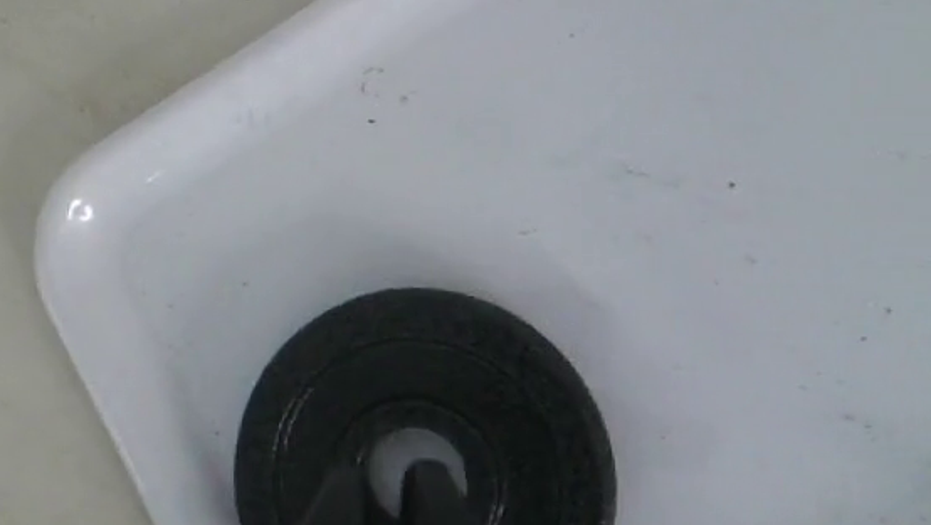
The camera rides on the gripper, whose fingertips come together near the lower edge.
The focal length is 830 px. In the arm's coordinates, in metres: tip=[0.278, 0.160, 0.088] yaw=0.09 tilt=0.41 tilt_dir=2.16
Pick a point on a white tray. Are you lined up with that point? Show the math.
White tray: pixel (652, 143)
Spot straight below the gripper: (448, 436)
Gap right in the image ~ 0.047 m
Gap up in the image ~ 0.071 m
Image right, in the arm's axes = (cos(yaw), sin(yaw)) = (cos(0.09), sin(0.09)) = (0.996, 0.090)
Image up, in the arm's axes = (-sin(yaw), cos(yaw)) = (-0.090, 0.996)
Move = gap right * image right + gap up * image up = 0.047 * (0.996, 0.090) + 0.071 * (-0.090, 0.996) = (0.040, 0.075) m
Target = tip + move = (0.278, 0.160) + (0.040, 0.075) = (0.318, 0.235) m
Length of the move = sqrt(0.040**2 + 0.075**2) = 0.085 m
Lined up (within 0.02 m)? 0.085 >= 0.02, so no
